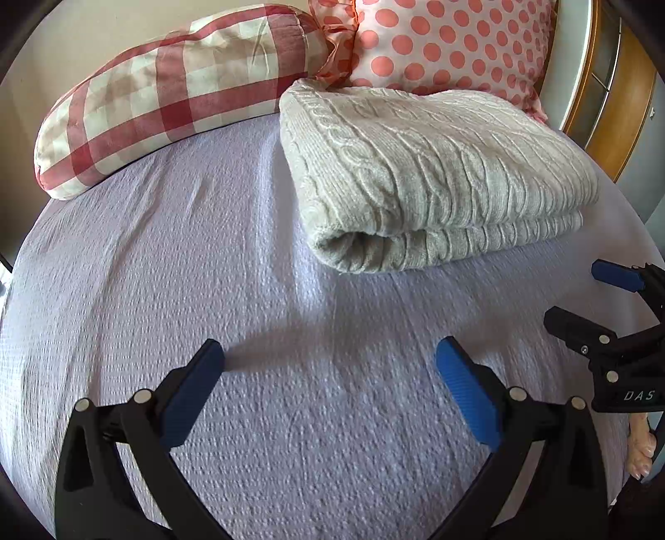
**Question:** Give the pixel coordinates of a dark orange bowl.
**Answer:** No dark orange bowl in this image.

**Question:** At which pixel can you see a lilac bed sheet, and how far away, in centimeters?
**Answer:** (x=166, y=291), 12.5 cm

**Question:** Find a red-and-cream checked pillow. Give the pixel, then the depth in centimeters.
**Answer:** (x=166, y=92), 17.0 cm

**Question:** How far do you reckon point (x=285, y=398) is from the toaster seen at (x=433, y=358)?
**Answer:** Can't see any toaster.

